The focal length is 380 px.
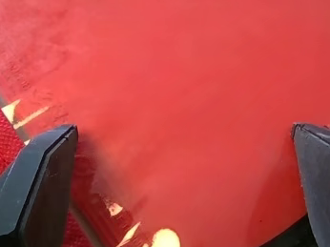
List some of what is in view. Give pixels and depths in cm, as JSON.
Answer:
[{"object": "ping-pong paddle", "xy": [199, 68], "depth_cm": 13.0}]

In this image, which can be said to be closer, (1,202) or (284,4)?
(1,202)

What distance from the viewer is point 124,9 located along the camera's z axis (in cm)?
13.9

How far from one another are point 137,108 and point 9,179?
51mm

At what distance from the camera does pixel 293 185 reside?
117mm

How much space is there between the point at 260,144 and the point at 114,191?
49mm

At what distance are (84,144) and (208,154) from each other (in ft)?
0.133

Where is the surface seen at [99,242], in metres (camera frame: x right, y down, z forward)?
(-0.020, 0.036, 0.115)

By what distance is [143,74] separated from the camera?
5.12 inches

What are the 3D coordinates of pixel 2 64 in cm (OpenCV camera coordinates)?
(-5.9, -2.2, 13.4)

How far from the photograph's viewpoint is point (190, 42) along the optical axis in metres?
0.133

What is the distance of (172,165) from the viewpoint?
120 millimetres

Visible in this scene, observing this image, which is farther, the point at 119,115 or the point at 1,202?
the point at 119,115

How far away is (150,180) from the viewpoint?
119 millimetres

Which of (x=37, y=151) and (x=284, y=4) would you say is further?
(x=284, y=4)

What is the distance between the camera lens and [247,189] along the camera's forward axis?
0.117 meters

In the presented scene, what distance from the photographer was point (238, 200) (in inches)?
4.57

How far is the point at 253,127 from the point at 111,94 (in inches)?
1.92
